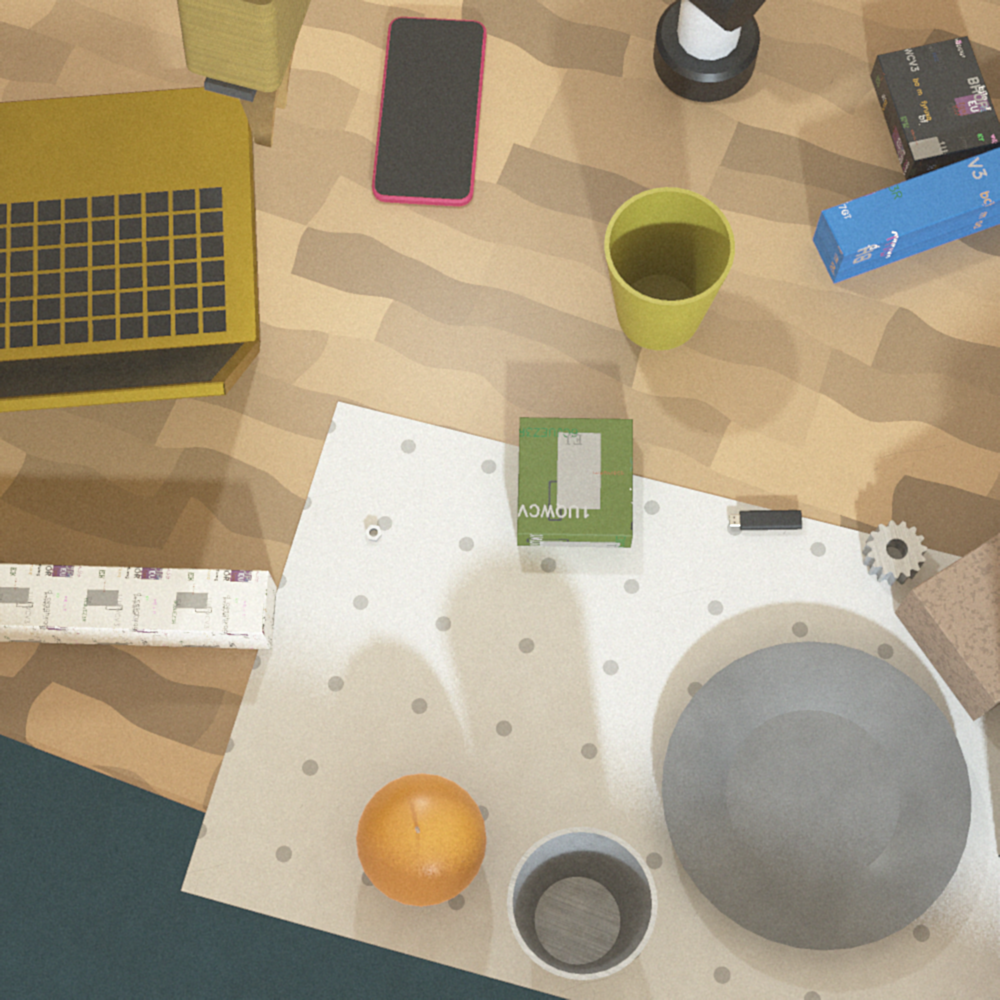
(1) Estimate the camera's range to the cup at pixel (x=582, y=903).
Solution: approx. 110.6 centimetres
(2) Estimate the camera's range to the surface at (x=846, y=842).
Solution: approx. 111.5 centimetres
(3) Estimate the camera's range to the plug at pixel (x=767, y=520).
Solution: approx. 117.9 centimetres
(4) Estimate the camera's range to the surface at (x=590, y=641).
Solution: approx. 116.2 centimetres
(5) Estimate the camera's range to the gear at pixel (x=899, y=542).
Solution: approx. 116.6 centimetres
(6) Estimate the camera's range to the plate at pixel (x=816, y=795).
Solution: approx. 112.4 centimetres
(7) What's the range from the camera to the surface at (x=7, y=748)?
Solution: approx. 176.0 centimetres
